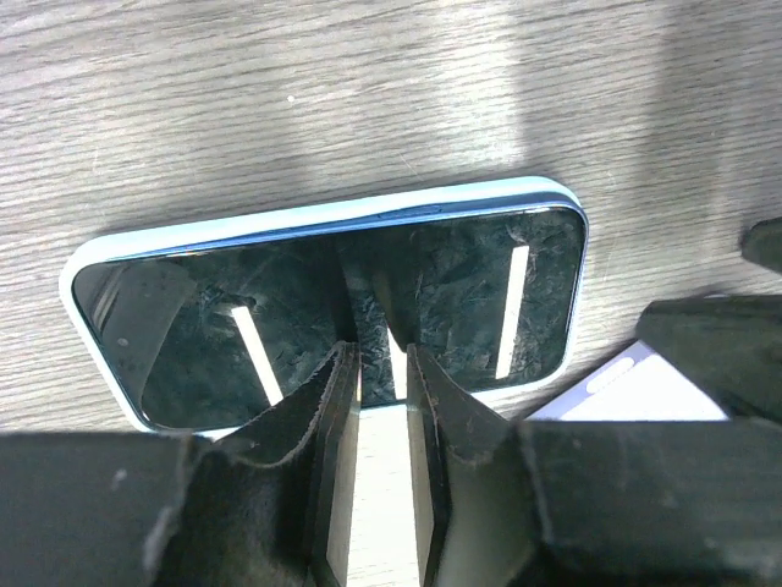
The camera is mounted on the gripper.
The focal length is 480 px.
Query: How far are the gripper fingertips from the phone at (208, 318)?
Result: ~5.3 cm
